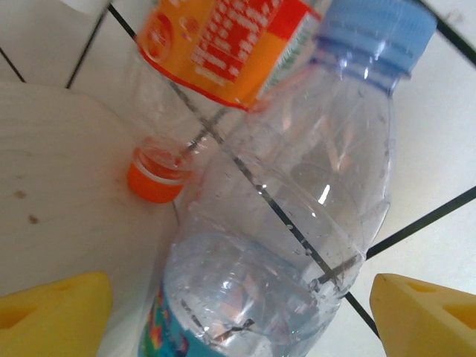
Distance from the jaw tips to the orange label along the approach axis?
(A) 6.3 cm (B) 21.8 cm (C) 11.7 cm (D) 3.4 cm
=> D
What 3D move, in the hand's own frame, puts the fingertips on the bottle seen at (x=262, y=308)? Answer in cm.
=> Right: 0.7 cm, down: 1.3 cm and forward: 0.2 cm.
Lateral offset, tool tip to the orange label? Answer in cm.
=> Left: 0.7 cm.
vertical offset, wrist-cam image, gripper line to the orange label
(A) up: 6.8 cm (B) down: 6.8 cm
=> A
